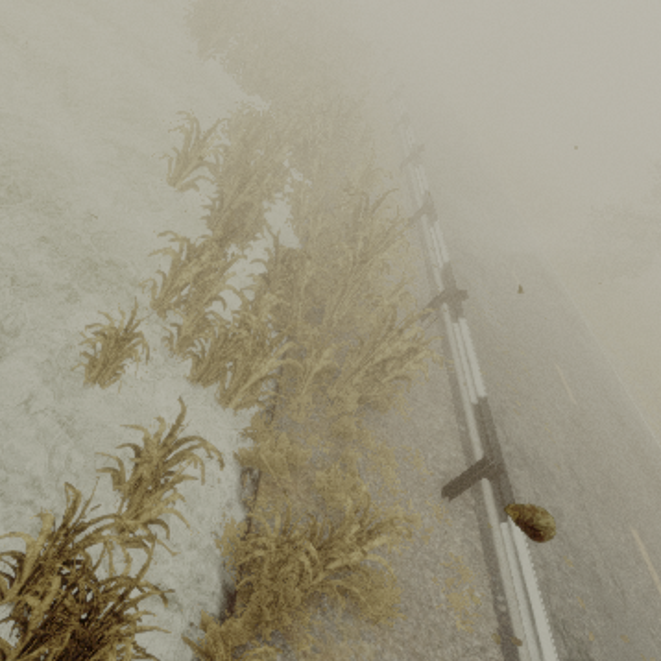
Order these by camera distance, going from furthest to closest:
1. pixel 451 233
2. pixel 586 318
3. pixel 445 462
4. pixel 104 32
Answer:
1. pixel 586 318
2. pixel 451 233
3. pixel 104 32
4. pixel 445 462

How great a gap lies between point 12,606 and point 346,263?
6.88m

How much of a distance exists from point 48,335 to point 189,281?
76.1 inches

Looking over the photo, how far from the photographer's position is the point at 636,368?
73.5ft

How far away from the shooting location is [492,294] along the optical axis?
17.2m

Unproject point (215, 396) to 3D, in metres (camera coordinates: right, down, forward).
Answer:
(-1.69, 0.93, 8.30)

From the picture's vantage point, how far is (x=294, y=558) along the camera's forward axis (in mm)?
5487

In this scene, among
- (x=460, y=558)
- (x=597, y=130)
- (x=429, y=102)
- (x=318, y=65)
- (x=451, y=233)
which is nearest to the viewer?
(x=460, y=558)

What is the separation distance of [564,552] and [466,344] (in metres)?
3.80

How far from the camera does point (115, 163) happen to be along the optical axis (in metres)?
11.2

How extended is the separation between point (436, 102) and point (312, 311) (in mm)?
34602

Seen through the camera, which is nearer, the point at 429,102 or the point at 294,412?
the point at 294,412

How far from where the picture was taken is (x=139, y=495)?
5.36 m

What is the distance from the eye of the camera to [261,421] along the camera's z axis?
25.3ft

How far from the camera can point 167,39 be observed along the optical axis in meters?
18.5

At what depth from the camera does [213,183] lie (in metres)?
12.1

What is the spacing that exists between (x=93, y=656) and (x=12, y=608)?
1.15 m

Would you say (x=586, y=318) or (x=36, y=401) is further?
(x=586, y=318)

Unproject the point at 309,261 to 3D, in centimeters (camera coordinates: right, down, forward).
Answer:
(-42, -114, 969)

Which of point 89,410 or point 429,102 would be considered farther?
point 429,102

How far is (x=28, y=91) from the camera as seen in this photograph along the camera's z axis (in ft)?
36.0

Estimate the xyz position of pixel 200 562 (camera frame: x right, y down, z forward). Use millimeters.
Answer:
(-1429, 2476, 6224)
